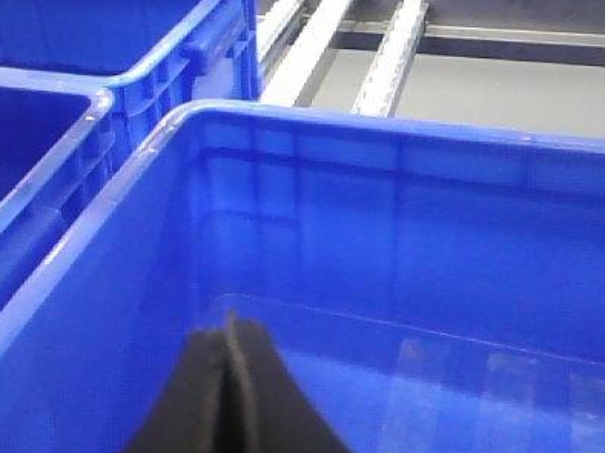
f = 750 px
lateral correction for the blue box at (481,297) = right
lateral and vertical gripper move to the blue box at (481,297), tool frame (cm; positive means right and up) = [16.7, -17.3]
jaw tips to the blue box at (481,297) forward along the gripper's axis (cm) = 33.2
